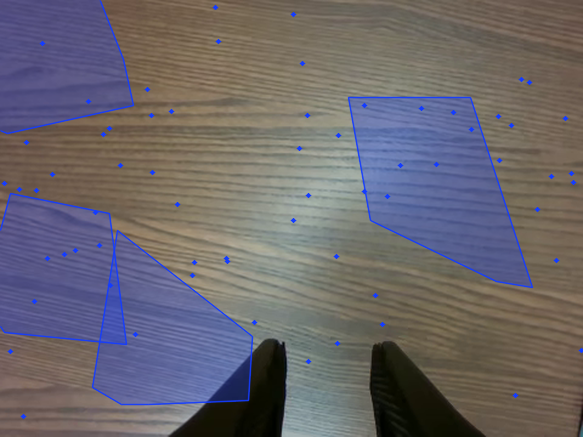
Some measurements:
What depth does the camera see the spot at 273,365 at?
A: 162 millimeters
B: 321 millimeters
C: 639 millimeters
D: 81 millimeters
D
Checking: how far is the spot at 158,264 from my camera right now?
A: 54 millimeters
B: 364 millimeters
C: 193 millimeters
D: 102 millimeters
B
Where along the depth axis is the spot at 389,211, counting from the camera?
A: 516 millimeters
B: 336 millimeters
B
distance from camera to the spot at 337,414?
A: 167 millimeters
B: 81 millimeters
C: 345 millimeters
C
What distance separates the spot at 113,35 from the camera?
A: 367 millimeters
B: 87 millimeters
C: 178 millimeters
A
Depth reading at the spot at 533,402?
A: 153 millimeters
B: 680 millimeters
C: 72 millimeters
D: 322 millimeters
D
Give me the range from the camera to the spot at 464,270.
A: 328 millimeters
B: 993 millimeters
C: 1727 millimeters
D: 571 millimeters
A
